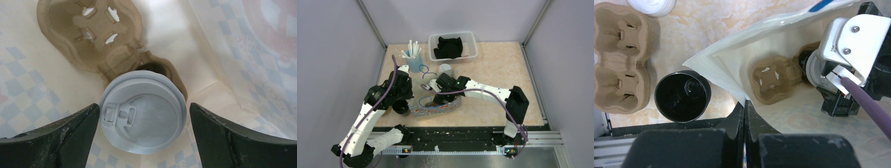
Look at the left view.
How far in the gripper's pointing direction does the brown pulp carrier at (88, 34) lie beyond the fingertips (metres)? Close to 0.114 m.
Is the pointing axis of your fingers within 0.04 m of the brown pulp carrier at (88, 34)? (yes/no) no
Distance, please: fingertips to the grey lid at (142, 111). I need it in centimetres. That's about 0.9 cm.
